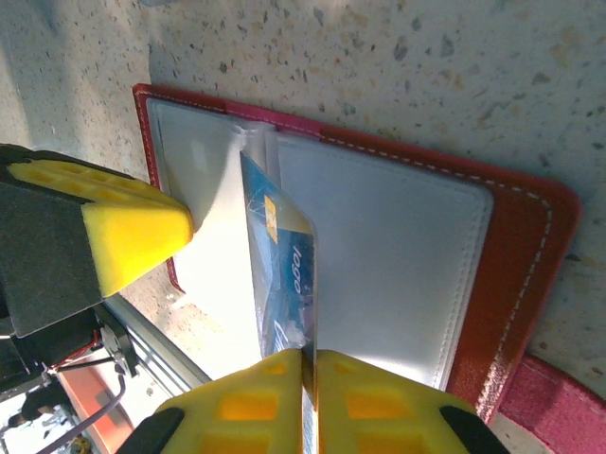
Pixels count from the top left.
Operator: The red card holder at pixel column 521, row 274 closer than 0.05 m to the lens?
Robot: no
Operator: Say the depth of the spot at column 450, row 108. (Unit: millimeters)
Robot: 74 mm
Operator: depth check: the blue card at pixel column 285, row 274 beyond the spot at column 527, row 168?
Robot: yes
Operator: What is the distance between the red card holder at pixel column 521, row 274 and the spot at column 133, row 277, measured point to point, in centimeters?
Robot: 12.3 cm
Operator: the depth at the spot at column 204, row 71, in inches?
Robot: 4.9 in
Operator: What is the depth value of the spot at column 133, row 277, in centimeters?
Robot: 13.5 cm
